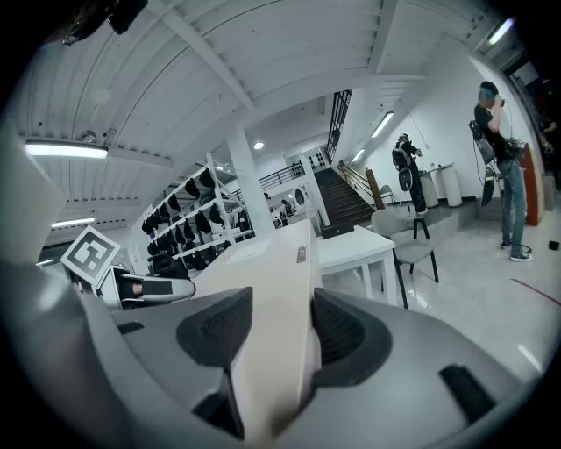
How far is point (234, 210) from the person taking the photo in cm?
199.1

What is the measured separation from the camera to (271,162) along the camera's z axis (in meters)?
6.852

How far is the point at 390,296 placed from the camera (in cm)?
47.7

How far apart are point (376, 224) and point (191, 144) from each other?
3.223 meters

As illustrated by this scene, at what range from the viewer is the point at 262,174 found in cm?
707.5

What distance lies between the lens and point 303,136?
19.275ft

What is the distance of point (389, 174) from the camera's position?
12.025ft

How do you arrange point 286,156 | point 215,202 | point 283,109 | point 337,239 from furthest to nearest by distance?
point 286,156 > point 283,109 > point 215,202 > point 337,239

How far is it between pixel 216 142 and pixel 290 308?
292.8cm

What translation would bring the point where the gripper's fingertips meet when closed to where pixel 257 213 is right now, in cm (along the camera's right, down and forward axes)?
(-34.7, -21.7, 169.8)

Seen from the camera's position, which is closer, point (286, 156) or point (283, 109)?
point (283, 109)

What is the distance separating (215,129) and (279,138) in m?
5.154

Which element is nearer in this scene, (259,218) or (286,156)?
(259,218)

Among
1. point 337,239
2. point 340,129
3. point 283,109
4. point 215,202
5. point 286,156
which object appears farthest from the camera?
point 286,156

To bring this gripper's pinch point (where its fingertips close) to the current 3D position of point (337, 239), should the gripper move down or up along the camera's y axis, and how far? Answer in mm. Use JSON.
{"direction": "down", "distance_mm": 48}

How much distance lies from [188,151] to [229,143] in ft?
3.696

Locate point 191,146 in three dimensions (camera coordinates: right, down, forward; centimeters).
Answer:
(-176.8, -153.9, 203.9)

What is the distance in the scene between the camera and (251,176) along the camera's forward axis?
1793mm

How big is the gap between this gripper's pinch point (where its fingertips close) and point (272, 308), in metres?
0.025

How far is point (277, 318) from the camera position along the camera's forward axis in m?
0.101

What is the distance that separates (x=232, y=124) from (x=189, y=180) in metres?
1.184

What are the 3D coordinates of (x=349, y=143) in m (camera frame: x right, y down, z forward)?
(2.365, -2.926, 3.990)

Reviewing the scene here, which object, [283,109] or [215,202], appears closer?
[215,202]

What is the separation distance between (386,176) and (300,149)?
14.608 ft

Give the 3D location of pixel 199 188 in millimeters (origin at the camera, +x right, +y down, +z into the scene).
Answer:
(-1070, -468, 1504)

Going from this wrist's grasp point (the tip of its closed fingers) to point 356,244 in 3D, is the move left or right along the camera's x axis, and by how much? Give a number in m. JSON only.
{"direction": "right", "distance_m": 0.407}

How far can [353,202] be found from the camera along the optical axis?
4245 millimetres
